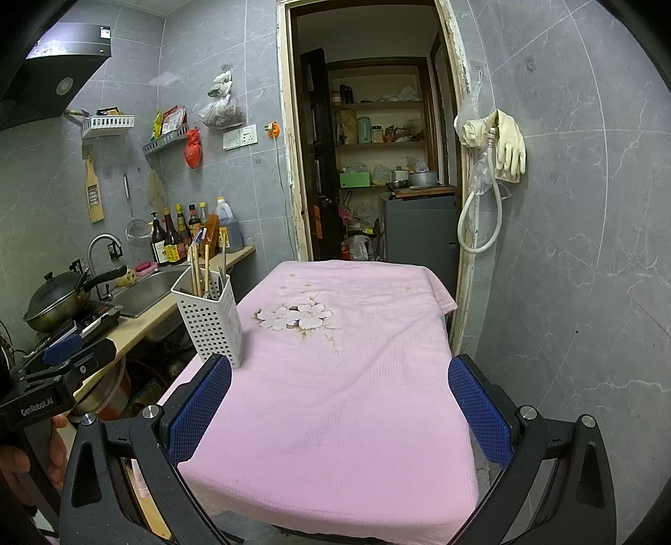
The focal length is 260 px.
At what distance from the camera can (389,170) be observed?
2107 mm

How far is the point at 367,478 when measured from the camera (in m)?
0.23

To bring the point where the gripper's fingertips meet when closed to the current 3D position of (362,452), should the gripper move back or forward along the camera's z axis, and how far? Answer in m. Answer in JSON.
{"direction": "forward", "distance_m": 0.134}

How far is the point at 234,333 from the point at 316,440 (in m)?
0.24

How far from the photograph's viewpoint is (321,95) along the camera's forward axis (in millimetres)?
1523

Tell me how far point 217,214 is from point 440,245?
116.0 cm

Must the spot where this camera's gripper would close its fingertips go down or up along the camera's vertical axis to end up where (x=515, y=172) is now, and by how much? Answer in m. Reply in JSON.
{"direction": "up", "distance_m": 0.372}

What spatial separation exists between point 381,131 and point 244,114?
147.9 centimetres

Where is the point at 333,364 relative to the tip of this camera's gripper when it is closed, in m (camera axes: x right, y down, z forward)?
(-0.007, 0.101, 0.292)

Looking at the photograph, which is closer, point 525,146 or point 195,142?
point 525,146

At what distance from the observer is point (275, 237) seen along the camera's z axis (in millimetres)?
1117

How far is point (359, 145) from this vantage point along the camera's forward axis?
2.01 meters

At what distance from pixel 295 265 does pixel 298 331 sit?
33.3cm

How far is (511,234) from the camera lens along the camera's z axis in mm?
769

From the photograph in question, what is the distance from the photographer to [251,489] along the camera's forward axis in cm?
21.6

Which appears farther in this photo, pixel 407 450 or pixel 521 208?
pixel 521 208

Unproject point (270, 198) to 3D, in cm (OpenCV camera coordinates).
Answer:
(-28.8, -36.2, 104.6)

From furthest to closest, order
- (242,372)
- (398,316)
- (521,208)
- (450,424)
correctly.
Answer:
(521,208)
(398,316)
(242,372)
(450,424)

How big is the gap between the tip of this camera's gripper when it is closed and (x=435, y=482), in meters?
0.23

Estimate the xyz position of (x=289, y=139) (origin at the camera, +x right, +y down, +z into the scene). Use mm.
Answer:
(-195, -588, 931)

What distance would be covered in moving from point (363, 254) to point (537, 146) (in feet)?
5.14

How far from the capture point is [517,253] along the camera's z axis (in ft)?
2.41

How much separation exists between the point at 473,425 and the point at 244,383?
1.268 ft

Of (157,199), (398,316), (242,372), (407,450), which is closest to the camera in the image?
(407,450)

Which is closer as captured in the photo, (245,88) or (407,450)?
(407,450)

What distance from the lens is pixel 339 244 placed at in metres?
1.92

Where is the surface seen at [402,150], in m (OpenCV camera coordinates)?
(0.586, -1.188, 2.042)
